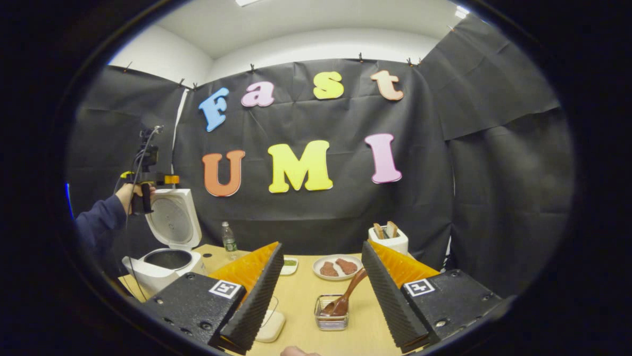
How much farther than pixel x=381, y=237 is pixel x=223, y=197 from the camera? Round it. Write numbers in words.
Thirty-four centimetres
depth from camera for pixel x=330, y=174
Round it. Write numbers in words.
Ninety-one centimetres
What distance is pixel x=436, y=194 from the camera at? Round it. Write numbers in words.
Eighty centimetres
